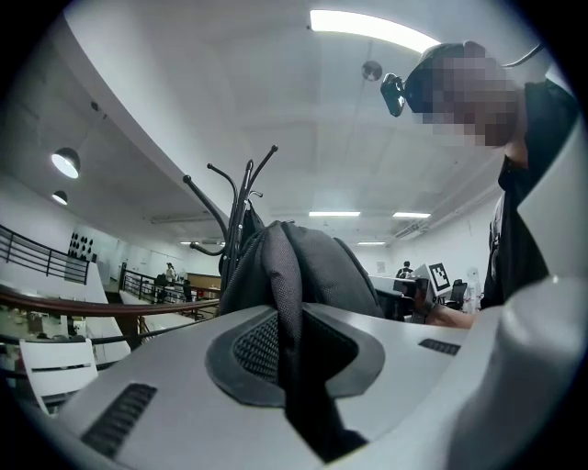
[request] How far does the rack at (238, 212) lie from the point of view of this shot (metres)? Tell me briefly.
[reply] The rack at (238, 212) appears at a camera distance of 0.416 m.
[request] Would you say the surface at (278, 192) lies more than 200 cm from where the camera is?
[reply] yep
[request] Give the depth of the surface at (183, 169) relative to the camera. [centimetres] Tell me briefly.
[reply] The distance between the lens and the surface at (183, 169) is 104.0 cm.
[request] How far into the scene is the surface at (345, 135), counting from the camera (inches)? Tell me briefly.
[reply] From the viewpoint of this photo, the surface at (345, 135) is 84.7 in away.
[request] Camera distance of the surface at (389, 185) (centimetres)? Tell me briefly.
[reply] The surface at (389, 185) lies at roughly 315.6 cm from the camera.
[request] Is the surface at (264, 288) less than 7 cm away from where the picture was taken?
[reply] nope
